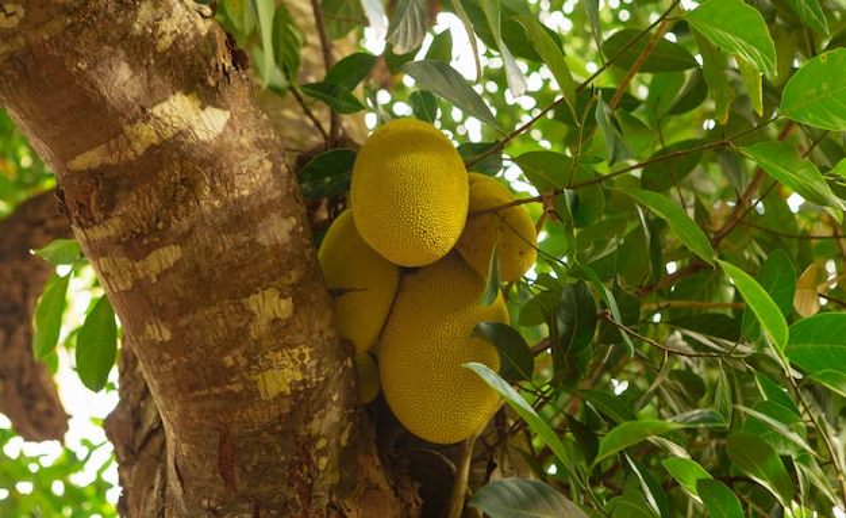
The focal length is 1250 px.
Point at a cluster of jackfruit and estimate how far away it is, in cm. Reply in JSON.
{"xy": [430, 281], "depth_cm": 231.5}
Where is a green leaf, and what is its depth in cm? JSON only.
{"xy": [526, 414], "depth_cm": 188.0}
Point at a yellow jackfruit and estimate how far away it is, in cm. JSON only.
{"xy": [439, 352], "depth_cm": 222.7}
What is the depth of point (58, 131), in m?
1.965
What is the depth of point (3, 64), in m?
1.904
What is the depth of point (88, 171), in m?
1.996
